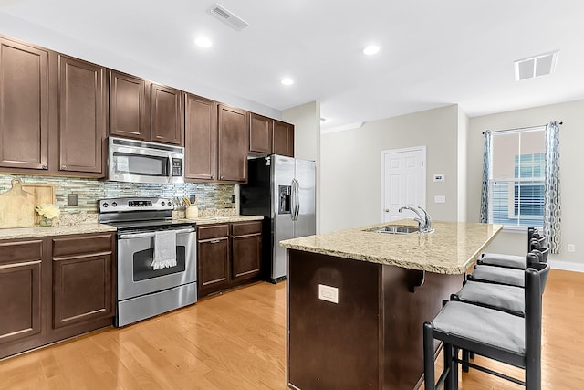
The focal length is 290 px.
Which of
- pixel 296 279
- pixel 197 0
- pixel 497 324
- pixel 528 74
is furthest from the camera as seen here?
pixel 528 74

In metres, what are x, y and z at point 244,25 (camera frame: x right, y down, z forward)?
(-0.42, -1.49, 2.54)

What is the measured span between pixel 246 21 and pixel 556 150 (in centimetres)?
504

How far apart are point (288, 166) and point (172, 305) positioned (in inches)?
88.8

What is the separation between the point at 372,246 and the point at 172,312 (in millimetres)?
2338

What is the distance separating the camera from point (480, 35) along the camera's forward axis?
2701 mm

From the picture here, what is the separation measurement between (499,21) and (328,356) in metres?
3.00

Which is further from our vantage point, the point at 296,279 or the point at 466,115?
the point at 466,115

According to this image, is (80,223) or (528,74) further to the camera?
(528,74)

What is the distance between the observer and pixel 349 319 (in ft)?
4.92

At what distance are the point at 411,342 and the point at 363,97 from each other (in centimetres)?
365

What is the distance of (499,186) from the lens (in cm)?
515

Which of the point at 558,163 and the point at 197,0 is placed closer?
the point at 197,0

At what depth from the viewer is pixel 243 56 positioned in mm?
3131

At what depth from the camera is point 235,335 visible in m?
2.46

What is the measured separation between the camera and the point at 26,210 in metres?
2.56

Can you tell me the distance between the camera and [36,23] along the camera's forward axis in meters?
2.57

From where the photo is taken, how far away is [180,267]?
3.04 m

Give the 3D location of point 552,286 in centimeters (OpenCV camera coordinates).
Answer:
(339, 119, 378)

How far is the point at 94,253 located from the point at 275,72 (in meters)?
2.69

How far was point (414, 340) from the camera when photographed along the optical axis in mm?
1731

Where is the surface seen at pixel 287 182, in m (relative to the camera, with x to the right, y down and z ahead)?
(-0.06, -0.18, 4.11)

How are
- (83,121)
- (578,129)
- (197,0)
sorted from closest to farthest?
(197,0)
(83,121)
(578,129)
